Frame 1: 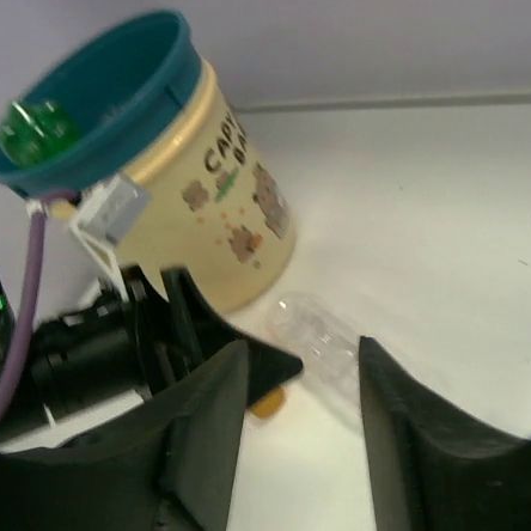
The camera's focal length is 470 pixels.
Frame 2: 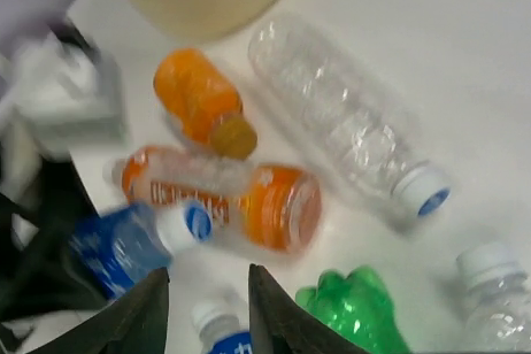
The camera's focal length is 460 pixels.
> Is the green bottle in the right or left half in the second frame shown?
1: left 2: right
2
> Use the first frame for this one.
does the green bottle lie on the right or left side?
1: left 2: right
1
